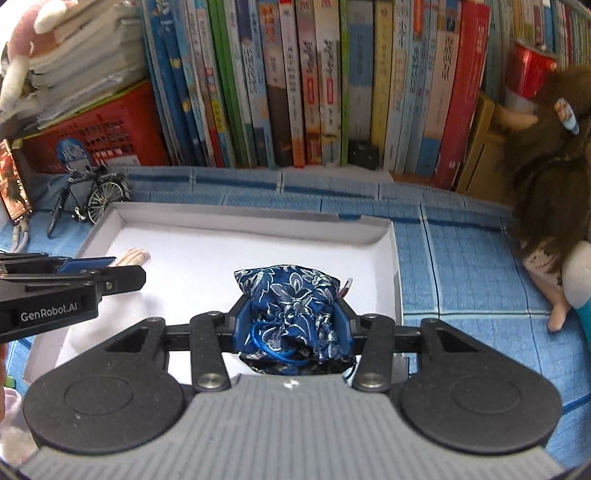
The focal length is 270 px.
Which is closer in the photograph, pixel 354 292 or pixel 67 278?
pixel 67 278

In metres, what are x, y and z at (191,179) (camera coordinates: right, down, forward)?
(-0.123, -0.069, 0.312)

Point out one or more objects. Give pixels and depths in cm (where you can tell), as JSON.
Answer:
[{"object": "phone", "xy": [14, 184]}, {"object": "packet", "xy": [135, 255]}, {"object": "box", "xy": [240, 221], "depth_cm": 25.4}, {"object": "dark blue floral drawstring pouch", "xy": [288, 295], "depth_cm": 12.4}]

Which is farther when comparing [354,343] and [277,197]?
[277,197]

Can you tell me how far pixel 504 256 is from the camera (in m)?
0.23

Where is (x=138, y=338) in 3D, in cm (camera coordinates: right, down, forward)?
(-5.1, 3.4, 7.5)

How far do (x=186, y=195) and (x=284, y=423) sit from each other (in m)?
0.30

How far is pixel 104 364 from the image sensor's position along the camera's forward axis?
0.05 metres

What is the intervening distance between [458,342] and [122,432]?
0.09m

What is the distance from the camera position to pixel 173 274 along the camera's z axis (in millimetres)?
237

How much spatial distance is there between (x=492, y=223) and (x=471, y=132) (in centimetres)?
10.6

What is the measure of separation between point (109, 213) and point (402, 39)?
36.8 centimetres

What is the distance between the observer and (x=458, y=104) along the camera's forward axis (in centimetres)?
23.0

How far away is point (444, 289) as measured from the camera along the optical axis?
0.21 m

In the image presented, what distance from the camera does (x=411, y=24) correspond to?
193 mm

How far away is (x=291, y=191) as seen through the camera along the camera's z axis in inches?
11.66

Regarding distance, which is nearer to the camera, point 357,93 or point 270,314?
point 270,314

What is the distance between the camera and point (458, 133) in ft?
0.82
